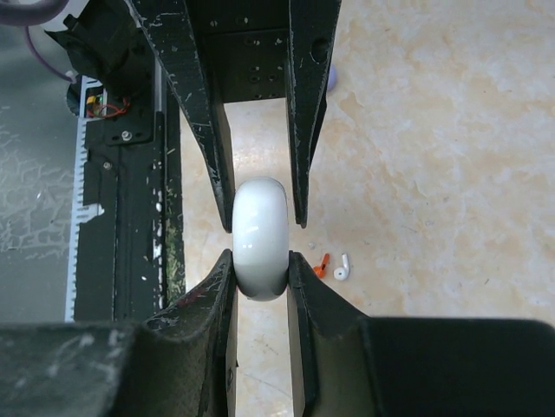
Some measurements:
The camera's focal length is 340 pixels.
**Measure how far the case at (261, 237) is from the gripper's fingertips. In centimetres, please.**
2.7 centimetres

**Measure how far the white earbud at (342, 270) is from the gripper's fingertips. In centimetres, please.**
27.1 centimetres

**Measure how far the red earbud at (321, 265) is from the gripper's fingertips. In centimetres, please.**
27.0 centimetres

